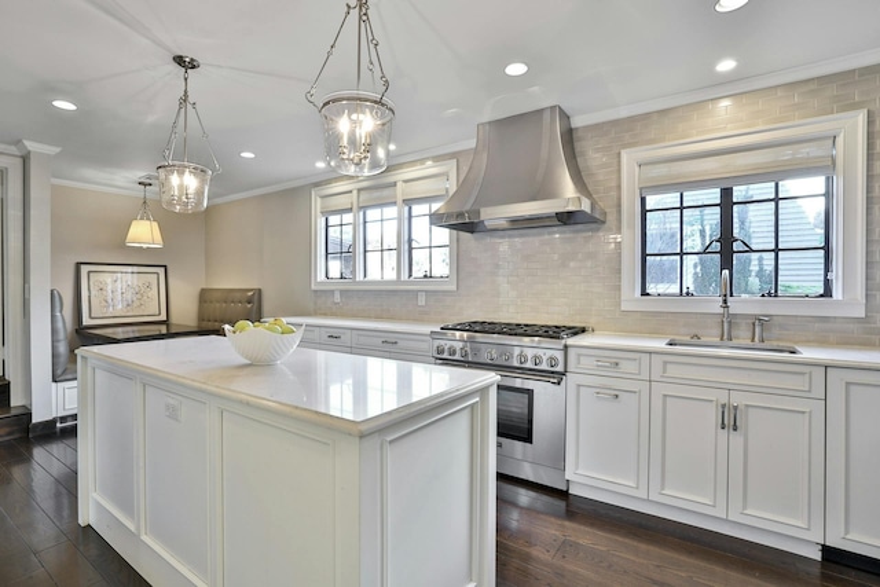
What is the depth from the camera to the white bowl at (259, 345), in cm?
179.6
